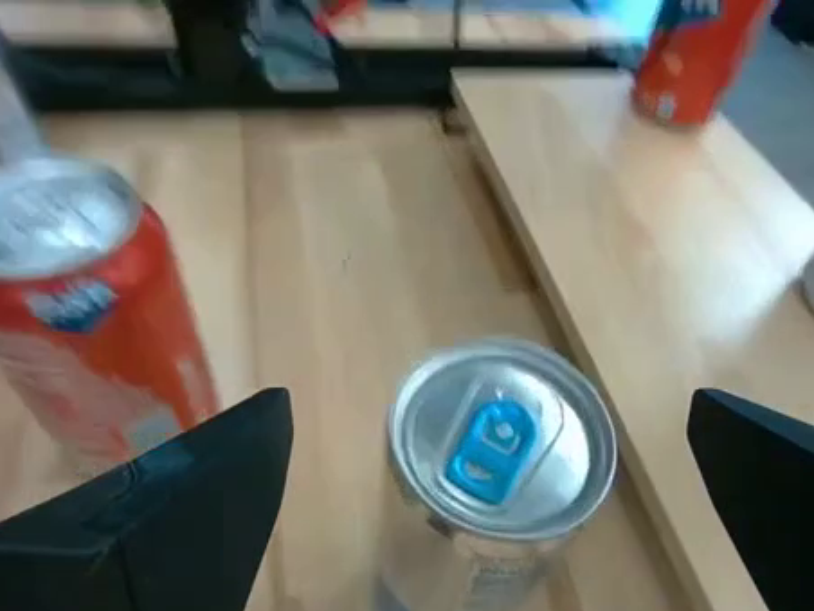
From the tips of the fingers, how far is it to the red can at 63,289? Approximately 13.5 cm.
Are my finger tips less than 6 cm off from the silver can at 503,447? yes
